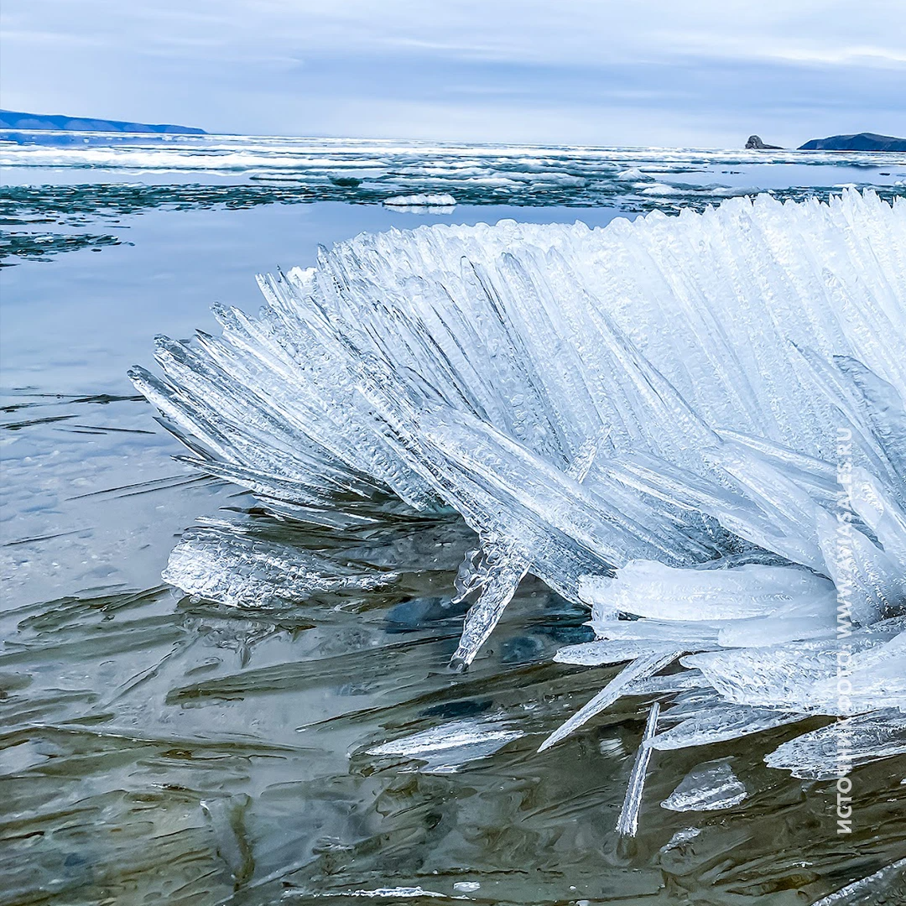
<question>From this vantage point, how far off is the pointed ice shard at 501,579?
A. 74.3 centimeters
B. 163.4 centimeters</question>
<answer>B</answer>
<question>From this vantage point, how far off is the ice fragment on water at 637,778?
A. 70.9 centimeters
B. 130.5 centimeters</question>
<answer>B</answer>
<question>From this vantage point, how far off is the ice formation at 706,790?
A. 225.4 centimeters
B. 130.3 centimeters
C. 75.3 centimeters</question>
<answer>B</answer>
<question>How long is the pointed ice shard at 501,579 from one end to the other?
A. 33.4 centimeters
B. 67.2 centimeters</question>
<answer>A</answer>
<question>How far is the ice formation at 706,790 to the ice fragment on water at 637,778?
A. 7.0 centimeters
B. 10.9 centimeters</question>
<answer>A</answer>
